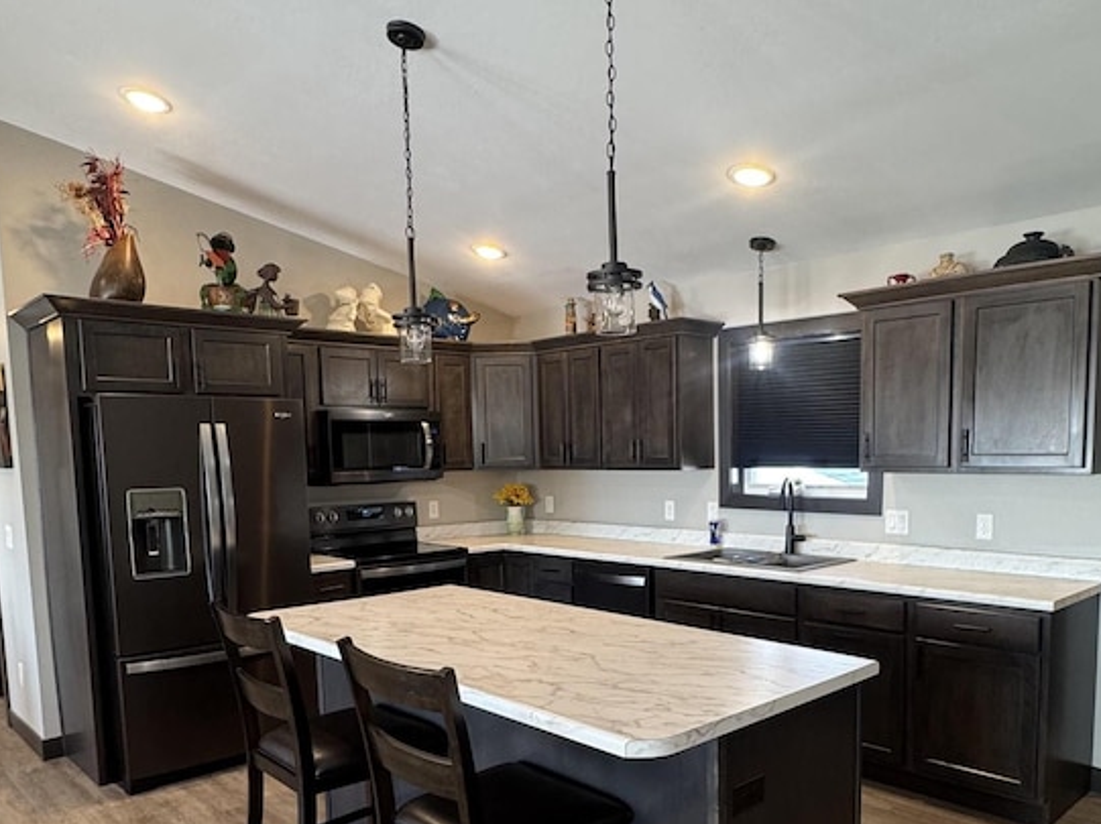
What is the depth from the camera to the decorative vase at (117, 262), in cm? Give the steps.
Edge pixels: (126, 229), (126, 303)
True size across the view ≈ 33.6 cm
Apparent size = 303 − 229 = 74 px
Focal length ≈ 880 px
Distance = focal length × true size / apparent size = 880 × 33.6 / 74 = 399.6 cm
